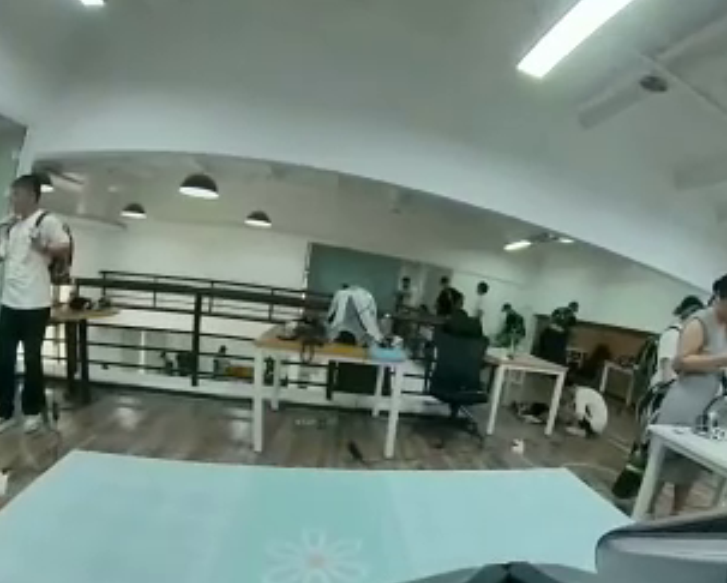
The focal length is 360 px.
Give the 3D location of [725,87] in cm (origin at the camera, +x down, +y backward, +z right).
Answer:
(-186.0, -187.5, 252.2)

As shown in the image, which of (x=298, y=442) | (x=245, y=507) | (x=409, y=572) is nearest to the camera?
(x=409, y=572)

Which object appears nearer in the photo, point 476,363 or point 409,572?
point 409,572

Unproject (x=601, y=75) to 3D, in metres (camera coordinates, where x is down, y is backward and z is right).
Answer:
(-2.022, -2.641, 1.831)

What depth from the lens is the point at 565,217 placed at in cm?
326.1

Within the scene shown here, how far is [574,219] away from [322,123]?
2.45m

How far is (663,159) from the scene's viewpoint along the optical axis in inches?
125.49

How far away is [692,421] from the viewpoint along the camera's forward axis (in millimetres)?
1202

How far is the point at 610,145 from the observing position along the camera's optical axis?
330.5 cm

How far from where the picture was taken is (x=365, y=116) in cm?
314.7

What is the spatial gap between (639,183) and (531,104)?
4.961 ft

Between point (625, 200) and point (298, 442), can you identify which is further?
point (625, 200)

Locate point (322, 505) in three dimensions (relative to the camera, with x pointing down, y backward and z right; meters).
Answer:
(0.358, -0.577, -0.091)

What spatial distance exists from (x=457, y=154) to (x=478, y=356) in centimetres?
179.5

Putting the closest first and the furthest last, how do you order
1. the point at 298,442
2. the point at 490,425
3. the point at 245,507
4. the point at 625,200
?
the point at 245,507, the point at 298,442, the point at 490,425, the point at 625,200

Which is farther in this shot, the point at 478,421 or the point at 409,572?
the point at 478,421

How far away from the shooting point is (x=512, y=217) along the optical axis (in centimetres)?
322.1

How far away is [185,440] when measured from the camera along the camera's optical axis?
2275mm

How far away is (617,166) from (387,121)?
7.925ft

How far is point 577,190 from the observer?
328.5cm

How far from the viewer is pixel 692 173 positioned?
3047 mm

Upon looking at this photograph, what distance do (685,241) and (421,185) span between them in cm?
325.7

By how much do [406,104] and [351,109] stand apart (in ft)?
1.51
